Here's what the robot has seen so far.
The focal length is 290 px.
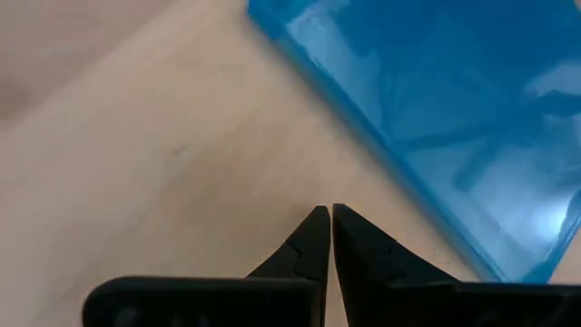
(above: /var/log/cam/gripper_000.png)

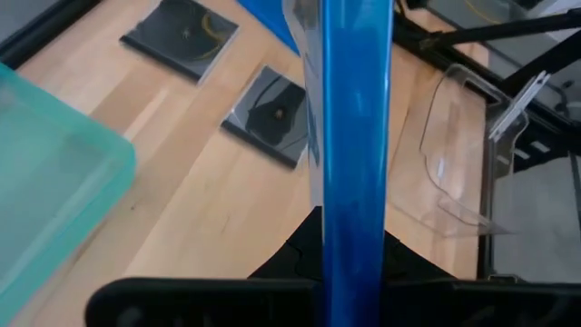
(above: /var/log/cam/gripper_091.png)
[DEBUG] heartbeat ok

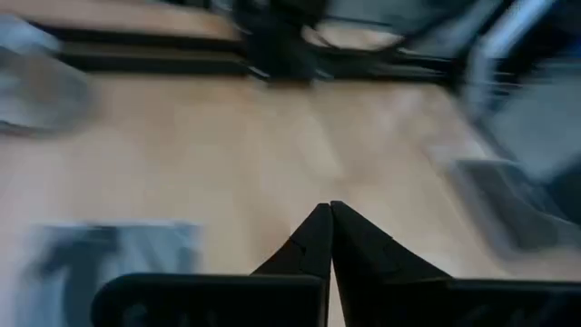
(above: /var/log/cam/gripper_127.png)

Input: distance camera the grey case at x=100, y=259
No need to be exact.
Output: approx. 0.24 metres
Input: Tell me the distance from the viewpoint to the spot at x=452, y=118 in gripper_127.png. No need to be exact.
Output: approx. 0.55 metres
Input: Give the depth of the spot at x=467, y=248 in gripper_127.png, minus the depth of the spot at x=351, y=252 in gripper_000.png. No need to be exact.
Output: 0.29 metres
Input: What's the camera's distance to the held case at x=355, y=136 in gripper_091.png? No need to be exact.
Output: approx. 0.06 metres
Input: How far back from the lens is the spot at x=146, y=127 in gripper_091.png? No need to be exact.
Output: approx. 0.39 metres
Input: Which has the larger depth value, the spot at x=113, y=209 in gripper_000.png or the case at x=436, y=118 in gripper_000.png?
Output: the case at x=436, y=118 in gripper_000.png
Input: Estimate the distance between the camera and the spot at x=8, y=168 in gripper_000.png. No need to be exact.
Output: approx. 0.09 metres
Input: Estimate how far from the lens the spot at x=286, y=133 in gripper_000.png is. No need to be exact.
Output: approx. 0.12 metres
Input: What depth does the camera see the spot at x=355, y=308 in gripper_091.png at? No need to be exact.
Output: approx. 0.06 metres
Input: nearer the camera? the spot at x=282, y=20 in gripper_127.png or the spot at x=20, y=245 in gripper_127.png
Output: the spot at x=20, y=245 in gripper_127.png
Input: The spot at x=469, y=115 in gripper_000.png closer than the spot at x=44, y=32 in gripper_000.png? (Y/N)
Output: N
